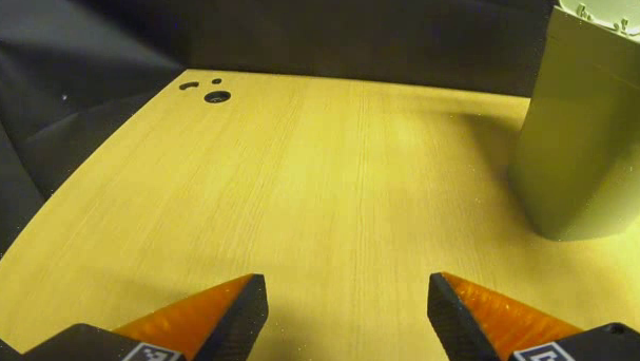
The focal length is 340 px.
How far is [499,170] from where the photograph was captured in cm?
47.7

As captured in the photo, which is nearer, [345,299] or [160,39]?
[345,299]

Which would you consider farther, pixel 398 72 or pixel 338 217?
pixel 398 72

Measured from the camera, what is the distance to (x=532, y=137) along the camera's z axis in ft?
1.276

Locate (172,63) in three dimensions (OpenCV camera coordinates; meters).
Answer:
(-0.343, -0.288, 0.676)

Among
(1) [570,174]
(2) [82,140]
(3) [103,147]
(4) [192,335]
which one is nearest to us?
(4) [192,335]

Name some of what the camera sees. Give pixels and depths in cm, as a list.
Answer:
- wooden desktop (320, 186): 44.6 cm

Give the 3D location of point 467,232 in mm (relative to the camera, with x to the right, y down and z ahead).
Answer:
(177, 77, 381)

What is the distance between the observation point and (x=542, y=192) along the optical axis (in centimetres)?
36.0

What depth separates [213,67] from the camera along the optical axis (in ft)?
2.238

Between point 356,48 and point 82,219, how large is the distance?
57.5 cm

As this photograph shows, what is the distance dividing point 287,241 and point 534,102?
375 mm

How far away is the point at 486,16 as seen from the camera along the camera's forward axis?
0.505m

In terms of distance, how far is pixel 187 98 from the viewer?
631 millimetres

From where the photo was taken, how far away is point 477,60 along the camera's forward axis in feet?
1.958

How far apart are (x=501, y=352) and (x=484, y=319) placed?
24 millimetres

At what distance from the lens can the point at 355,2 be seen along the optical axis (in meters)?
0.522

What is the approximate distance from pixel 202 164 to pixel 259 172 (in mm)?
87
